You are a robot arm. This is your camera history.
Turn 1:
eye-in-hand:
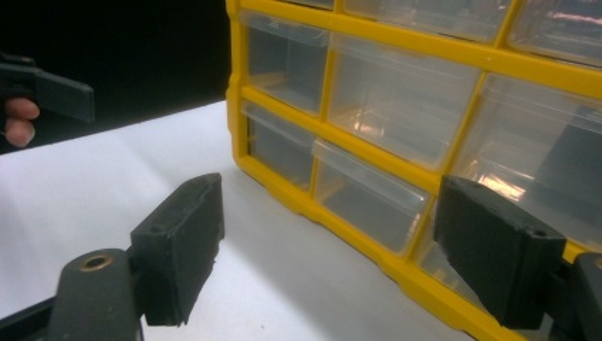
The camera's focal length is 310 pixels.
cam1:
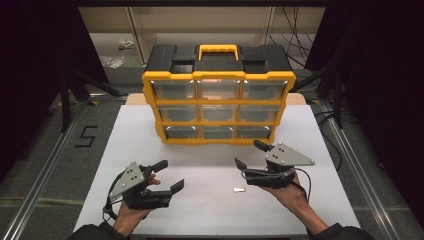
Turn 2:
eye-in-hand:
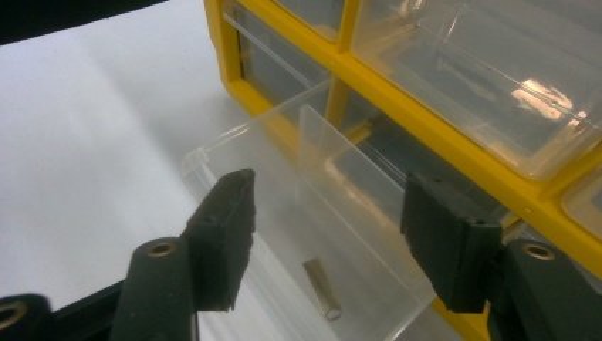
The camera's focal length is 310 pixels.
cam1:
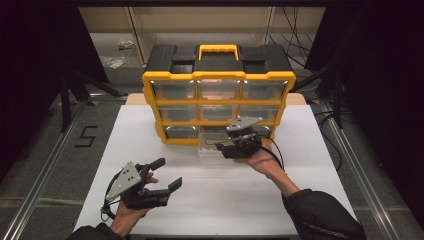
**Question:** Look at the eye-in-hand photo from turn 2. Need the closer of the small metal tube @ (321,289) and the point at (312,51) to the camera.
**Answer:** point at (312,51)

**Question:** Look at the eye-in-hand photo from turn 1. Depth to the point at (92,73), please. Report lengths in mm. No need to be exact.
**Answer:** 434

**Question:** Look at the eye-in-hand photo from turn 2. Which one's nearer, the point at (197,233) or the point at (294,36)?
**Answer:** point at (197,233)

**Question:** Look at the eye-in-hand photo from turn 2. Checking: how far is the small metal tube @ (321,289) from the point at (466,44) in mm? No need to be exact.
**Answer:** 170

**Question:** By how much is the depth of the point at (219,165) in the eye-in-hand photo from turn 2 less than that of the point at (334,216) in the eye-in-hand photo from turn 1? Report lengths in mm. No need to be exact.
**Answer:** 175

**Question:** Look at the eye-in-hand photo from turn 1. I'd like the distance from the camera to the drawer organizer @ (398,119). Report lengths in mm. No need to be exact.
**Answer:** 248

